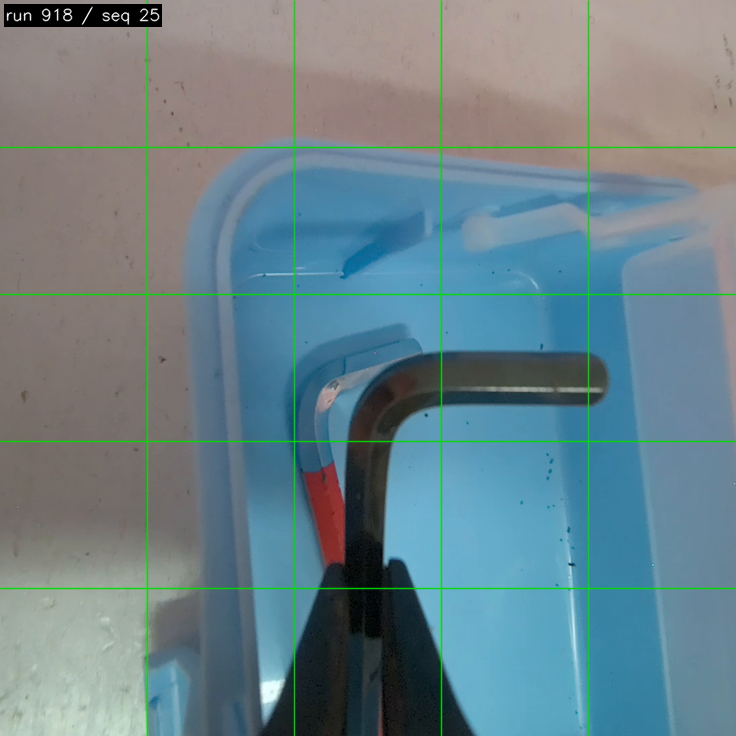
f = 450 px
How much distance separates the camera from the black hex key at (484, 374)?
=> 8.0 cm
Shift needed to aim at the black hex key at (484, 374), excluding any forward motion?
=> 2.3 cm to the right, then 4.6 cm up
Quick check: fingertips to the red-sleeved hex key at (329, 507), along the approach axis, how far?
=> 4.5 cm
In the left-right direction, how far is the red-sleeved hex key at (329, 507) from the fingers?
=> 0.8 cm to the left
